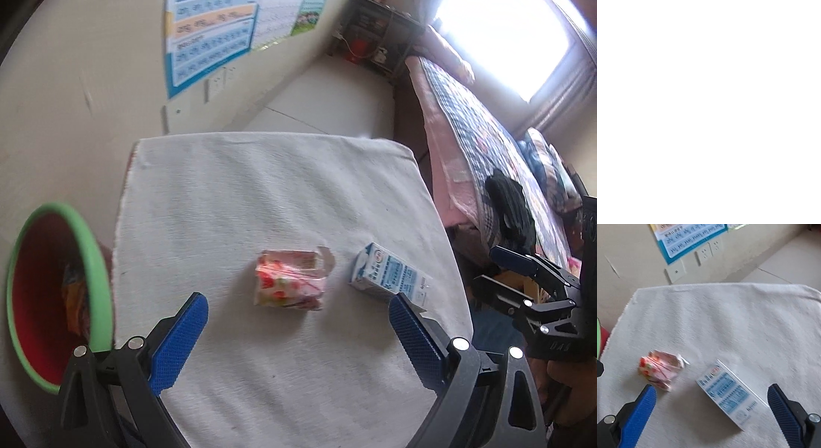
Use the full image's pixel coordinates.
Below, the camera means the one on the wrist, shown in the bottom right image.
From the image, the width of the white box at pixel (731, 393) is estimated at 5.0 centimetres.
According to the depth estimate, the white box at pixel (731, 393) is 22.4 centimetres from the camera.
